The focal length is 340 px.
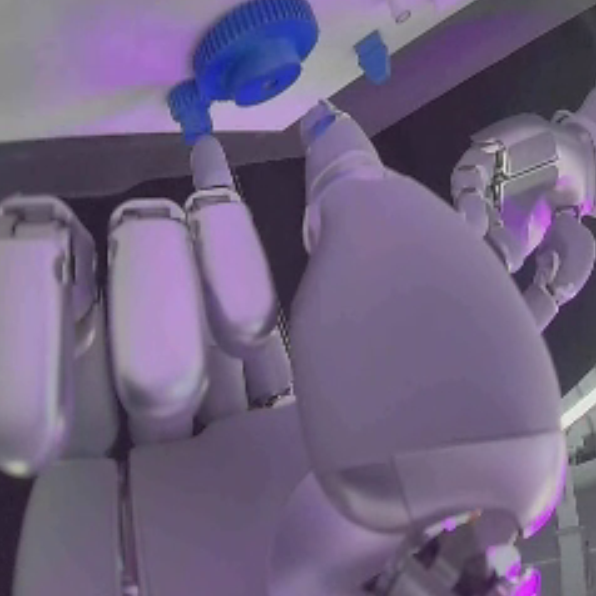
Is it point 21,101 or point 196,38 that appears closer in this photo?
point 21,101

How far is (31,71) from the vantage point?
85 mm

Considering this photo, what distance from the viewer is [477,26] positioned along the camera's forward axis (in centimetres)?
25.3

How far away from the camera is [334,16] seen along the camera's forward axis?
154 mm

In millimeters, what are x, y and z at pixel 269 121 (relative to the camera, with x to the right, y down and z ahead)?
(-25, -119, 268)

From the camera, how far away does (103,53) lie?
0.100 meters

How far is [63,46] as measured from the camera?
85mm

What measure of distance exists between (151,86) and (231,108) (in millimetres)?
79

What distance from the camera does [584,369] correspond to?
3.519 feet

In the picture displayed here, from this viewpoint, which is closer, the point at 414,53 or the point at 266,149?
the point at 414,53

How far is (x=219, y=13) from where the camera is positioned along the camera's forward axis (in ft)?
0.370

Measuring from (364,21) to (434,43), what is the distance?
13.4 centimetres

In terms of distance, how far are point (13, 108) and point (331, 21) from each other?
162 mm

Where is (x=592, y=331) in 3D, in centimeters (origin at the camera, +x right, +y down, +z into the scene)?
(113.2, 17.0, 103.5)

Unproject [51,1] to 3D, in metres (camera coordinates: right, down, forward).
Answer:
(-0.073, -0.064, 0.066)

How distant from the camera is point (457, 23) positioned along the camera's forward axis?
0.228m

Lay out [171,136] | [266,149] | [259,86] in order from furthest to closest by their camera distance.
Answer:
[266,149], [171,136], [259,86]

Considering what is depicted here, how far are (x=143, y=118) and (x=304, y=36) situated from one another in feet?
0.302

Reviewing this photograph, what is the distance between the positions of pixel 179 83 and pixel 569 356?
1.468 metres

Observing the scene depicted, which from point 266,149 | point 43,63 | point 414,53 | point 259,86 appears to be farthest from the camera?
point 266,149

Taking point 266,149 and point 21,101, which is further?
point 266,149

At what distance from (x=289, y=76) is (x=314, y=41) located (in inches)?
0.74

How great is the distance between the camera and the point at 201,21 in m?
0.112
